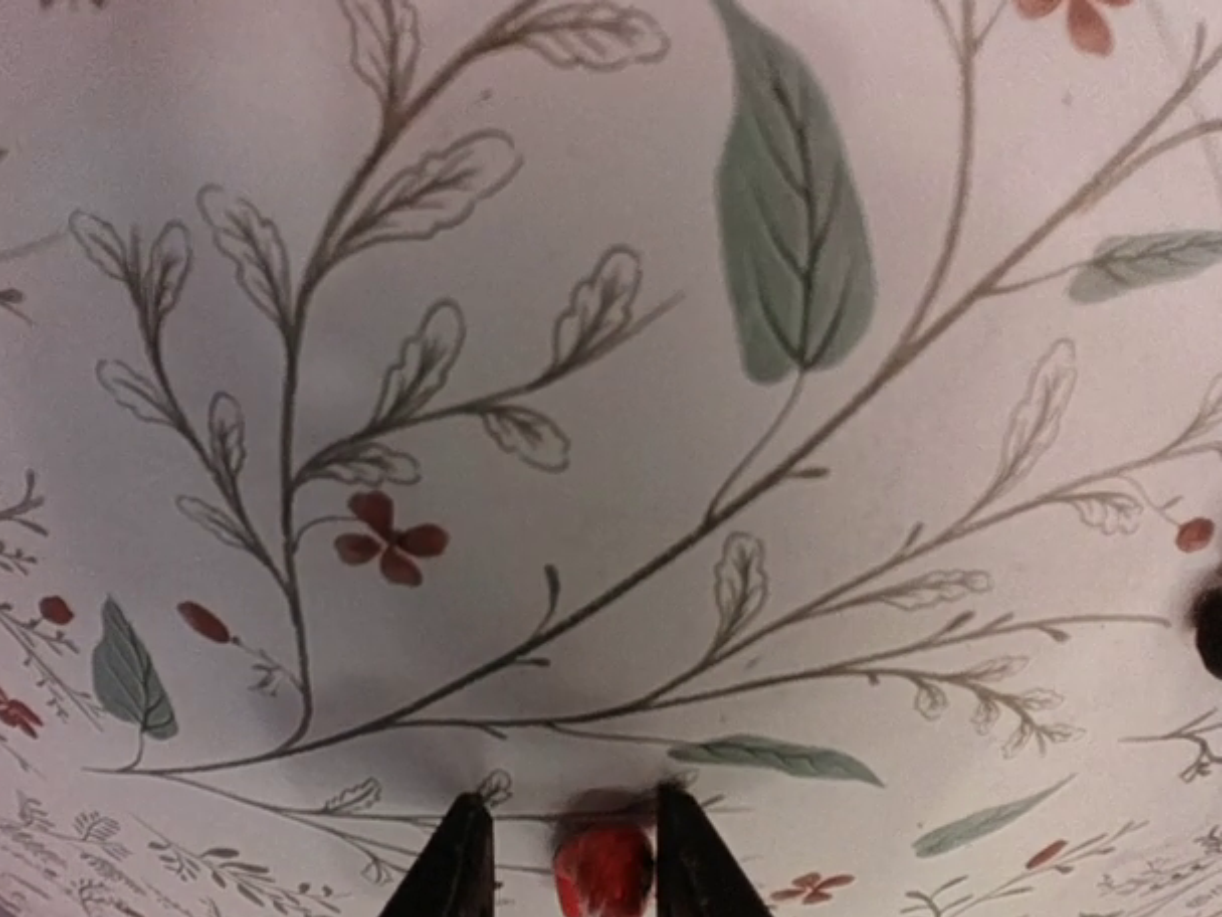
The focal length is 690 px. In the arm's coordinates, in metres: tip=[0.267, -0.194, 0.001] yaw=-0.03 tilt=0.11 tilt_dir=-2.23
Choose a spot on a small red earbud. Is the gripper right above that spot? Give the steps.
Small red earbud: pixel (603, 875)
Spot straight below the gripper: (576, 809)
Error right in the image ≈ 0.005 m
Error up in the image ≈ -0.010 m
Image right, in the arm's axes = (cos(yaw), sin(yaw)) = (cos(-0.03), sin(-0.03)) = (1.000, -0.030)
Image up, in the arm's axes = (-sin(yaw), cos(yaw)) = (0.030, 1.000)
Move = error right × image right + error up × image up = 0.005 × (1.000, -0.030) + (-0.010) × (0.030, 1.000) = (0.005, -0.010) m
Goal = tip + move = (0.267, -0.194) + (0.005, -0.010) = (0.272, -0.204) m
Length of the move = √(0.005² + (-0.010)²) = 0.011 m
Lined up (within 0.02 m)? 0.011 < 0.02, so yes
